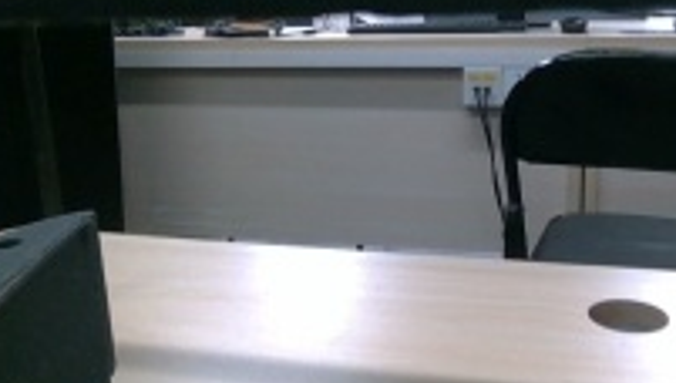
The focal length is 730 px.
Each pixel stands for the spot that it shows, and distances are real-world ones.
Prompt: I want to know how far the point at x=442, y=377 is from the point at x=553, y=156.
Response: ~0.62m

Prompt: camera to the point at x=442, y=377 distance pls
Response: The point at x=442, y=377 sits about 0.41m away.

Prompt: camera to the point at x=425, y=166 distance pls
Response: About 1.65m.

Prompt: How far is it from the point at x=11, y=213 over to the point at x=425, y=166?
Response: Somewhere around 0.89m.

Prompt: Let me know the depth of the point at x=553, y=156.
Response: About 0.96m.

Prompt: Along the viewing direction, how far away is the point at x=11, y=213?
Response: About 1.61m.

